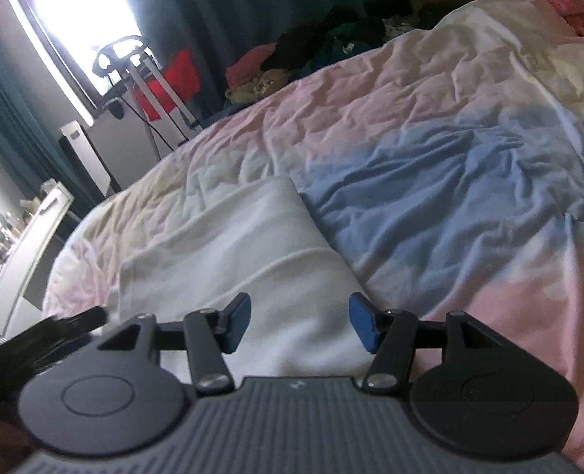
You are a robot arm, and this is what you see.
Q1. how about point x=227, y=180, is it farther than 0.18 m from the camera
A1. Yes.

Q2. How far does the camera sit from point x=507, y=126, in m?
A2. 0.251 m.

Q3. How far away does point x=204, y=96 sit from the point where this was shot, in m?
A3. 1.351 m.

